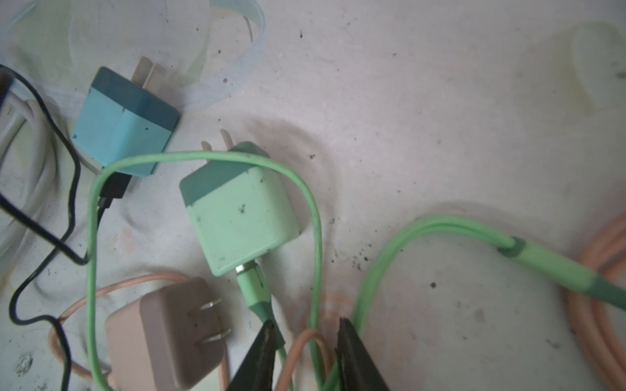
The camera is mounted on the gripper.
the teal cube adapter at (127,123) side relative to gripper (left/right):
Left.
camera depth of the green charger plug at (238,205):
9 cm.
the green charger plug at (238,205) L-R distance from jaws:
Left by 3 cm.
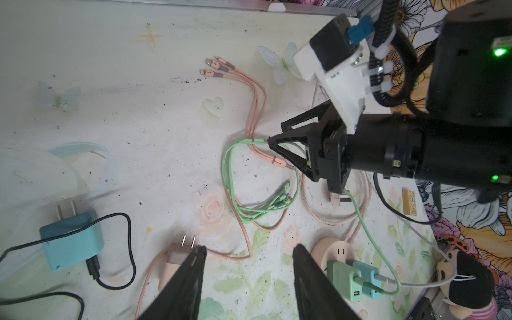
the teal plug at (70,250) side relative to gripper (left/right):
Left.
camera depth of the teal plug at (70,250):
19 cm.
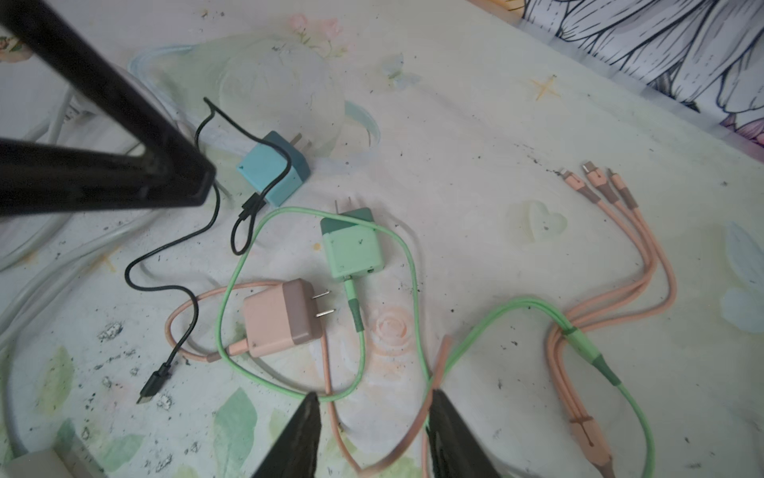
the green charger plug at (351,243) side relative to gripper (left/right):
Left.
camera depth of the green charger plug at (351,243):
20 cm.
